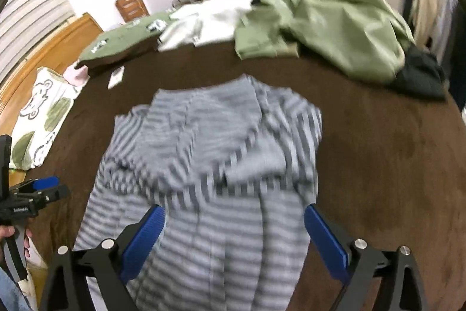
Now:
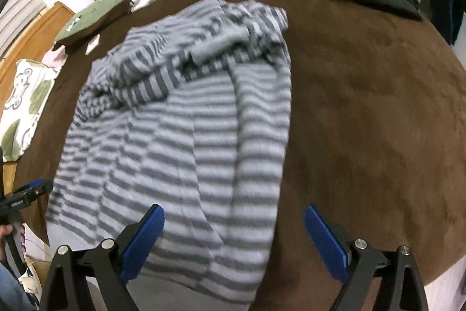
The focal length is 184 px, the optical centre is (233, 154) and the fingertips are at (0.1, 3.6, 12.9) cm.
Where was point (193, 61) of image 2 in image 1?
[227, 183]
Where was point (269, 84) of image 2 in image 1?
[294, 222]
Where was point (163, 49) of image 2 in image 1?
[195, 157]
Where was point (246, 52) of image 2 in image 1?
[279, 180]
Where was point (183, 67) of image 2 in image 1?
[216, 184]
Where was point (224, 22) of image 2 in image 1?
[260, 132]
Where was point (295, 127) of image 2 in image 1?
[307, 267]
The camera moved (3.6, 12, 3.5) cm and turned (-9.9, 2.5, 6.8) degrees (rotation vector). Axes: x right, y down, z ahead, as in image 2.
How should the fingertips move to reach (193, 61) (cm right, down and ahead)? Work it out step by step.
In image 1: (227, 183)
Lens distortion: too large to triangulate
Estimated depth ≈ 21.5 cm
Right of the camera ≈ -5.2 cm
Down from the camera ≈ -12.3 cm
Offset = (right, down, depth) − fingertips = (-5.2, -12.3, 21.5) − (0.1, 3.6, 12.9) = (-5.3, -15.9, 8.6) cm
Would the fingertips close on that exact spot? no
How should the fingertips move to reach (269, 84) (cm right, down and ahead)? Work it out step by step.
In image 1: (294, 222)
Lens distortion: too large to triangulate
Estimated depth ≈ 18.6 cm
Right of the camera ≈ 3.9 cm
Down from the camera ≈ -7.6 cm
Offset = (right, down, depth) − fingertips = (3.9, -7.6, 18.6) − (0.1, 3.6, 12.9) = (3.8, -11.2, 5.7) cm
Would the fingertips close on that exact spot? no
